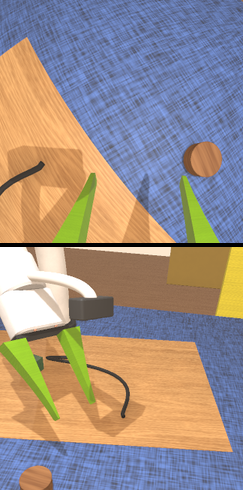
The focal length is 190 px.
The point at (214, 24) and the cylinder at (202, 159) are 227 mm apart.
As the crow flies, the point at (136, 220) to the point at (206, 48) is 253 mm.
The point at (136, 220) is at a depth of 187 mm.
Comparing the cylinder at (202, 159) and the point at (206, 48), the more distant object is the point at (206, 48).
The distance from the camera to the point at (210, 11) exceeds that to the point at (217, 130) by 46 mm.
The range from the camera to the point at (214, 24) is 253 mm.
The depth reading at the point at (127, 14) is 245 mm.
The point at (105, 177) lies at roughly 196 mm from the camera.
